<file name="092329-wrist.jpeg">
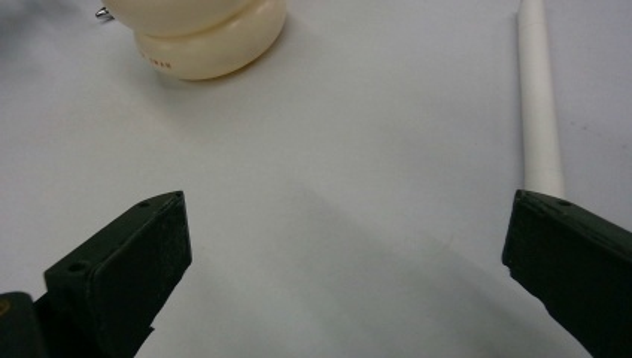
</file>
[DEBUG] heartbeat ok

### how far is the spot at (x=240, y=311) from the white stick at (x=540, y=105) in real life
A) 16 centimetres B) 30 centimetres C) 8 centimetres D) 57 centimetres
A)

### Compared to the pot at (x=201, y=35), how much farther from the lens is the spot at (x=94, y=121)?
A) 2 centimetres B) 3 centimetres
B)

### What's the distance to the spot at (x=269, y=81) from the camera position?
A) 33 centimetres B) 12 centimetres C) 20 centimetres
C)

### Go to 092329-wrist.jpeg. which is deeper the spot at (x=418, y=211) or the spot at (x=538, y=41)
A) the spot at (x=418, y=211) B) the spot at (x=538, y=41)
B)

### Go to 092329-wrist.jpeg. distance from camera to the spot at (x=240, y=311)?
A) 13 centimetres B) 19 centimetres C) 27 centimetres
A)

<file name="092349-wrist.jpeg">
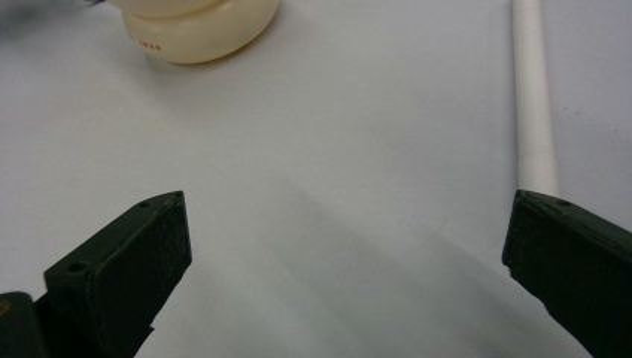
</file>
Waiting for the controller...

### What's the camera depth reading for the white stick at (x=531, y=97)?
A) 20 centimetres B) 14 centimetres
B)

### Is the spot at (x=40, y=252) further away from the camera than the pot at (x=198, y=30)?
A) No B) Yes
A)

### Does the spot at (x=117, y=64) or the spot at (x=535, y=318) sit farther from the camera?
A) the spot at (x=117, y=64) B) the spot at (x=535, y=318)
A)

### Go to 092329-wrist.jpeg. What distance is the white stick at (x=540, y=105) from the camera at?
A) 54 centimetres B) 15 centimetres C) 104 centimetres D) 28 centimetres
B)

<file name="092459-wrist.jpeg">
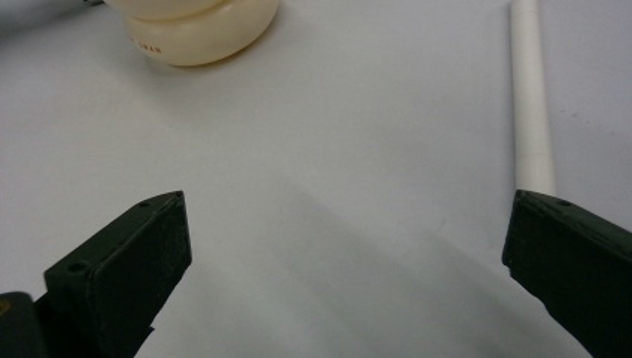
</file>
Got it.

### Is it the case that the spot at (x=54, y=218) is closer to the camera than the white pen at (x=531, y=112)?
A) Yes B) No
B)

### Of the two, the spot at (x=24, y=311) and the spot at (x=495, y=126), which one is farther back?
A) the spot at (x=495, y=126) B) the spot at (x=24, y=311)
A)

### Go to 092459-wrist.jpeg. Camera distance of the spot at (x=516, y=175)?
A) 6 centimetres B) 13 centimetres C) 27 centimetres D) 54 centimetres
B)

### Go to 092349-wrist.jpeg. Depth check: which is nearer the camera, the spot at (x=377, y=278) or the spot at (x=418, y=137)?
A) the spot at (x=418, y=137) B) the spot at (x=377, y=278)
B)

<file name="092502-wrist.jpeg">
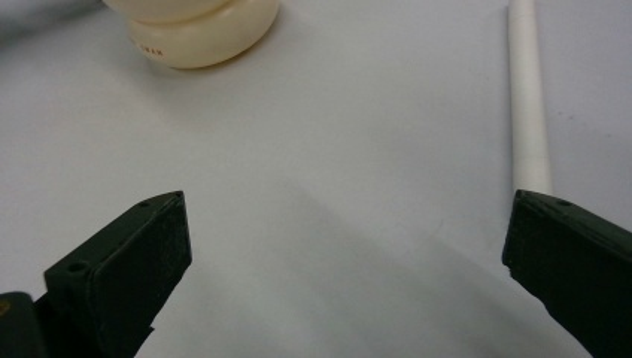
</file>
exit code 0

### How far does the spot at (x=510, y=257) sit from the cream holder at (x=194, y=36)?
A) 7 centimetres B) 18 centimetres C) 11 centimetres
B)

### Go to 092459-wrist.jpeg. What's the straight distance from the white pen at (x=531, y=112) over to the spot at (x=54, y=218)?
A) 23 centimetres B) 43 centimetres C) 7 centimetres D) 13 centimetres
A)

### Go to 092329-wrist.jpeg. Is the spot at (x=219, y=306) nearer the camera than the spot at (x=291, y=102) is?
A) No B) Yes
B)

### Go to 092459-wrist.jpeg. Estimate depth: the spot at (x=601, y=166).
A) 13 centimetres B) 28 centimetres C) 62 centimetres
A)

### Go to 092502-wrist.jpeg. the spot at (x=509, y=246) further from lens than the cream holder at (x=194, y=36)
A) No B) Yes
A)

